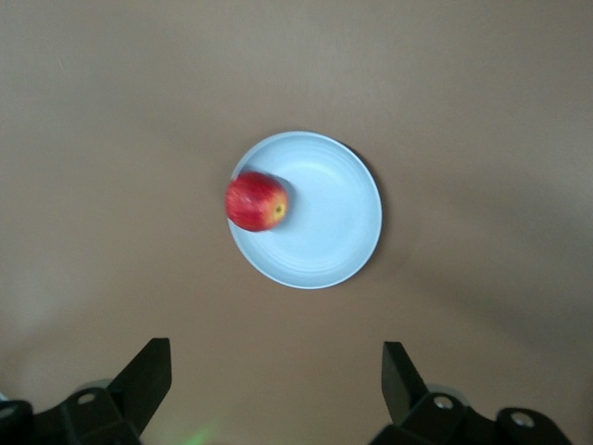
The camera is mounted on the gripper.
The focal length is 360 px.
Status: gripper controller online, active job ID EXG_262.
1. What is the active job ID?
The active job ID is EXG_262.
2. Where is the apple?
The apple is on the left side of the light blue plate.
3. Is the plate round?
Yes, the plate is round.
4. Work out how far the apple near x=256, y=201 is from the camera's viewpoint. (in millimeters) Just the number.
406
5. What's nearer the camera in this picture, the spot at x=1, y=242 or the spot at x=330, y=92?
spot at x=330, y=92
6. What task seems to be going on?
Picking or placing fruit
